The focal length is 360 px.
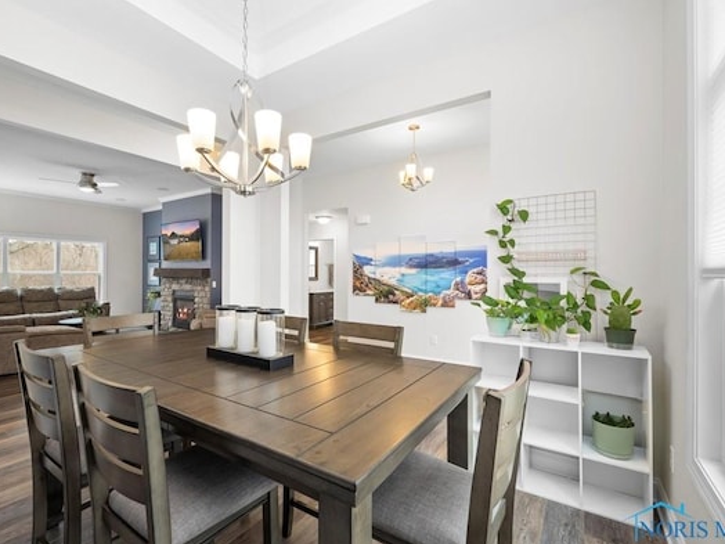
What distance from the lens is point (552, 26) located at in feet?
7.49

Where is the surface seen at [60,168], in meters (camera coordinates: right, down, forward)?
(-4.52, -1.55, 4.99)

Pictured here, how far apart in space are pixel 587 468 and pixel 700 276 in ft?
4.12

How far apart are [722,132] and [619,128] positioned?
0.86m

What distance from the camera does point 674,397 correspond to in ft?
5.68

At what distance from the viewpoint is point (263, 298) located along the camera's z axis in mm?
3745

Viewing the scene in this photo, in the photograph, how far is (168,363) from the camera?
1592 millimetres

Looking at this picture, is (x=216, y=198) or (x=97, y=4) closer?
(x=97, y=4)

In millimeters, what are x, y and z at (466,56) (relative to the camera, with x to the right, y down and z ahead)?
(721, -1515, 2559)

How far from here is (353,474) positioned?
2.47 ft

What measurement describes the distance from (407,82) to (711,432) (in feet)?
8.69

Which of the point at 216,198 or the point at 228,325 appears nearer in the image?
the point at 228,325

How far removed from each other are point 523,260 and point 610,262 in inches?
17.3

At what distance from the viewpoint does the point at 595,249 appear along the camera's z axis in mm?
2158

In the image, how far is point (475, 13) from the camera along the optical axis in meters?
2.23

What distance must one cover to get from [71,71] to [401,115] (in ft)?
7.66

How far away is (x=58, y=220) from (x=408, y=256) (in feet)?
23.4

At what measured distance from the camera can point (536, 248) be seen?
2296mm

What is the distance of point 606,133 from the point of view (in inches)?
83.6

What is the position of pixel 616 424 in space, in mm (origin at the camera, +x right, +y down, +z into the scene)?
(1291, 781, 1926)

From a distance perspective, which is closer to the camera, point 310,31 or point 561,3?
point 561,3

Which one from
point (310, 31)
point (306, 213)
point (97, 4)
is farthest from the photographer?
point (306, 213)

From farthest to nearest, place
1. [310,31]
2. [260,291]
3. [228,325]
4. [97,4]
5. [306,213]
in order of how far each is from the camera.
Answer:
[306,213] > [260,291] > [310,31] > [97,4] > [228,325]
